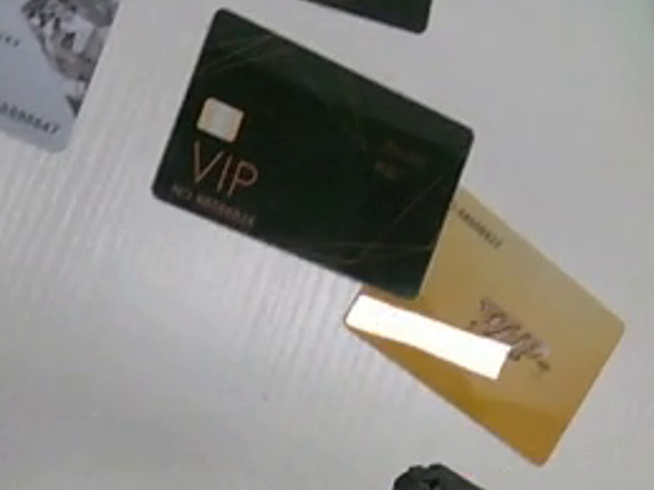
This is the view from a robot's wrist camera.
- Is the black VIP card at [291, 150]'s width bigger than 10 cm? (yes/no)
- No.
- Tell me how far into the scene the black VIP card at [291, 150] sits, measured from the camera. Reply in plain English.
- The depth of the black VIP card at [291, 150] is 27.2 cm.
